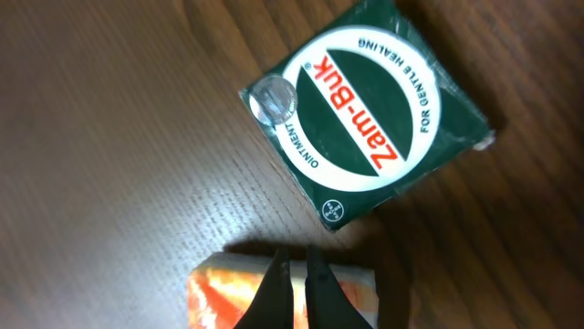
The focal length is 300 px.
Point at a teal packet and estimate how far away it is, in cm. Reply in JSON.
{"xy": [368, 117], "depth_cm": 10.1}
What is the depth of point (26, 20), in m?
0.171
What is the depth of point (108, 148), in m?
0.160
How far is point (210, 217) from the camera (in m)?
0.145
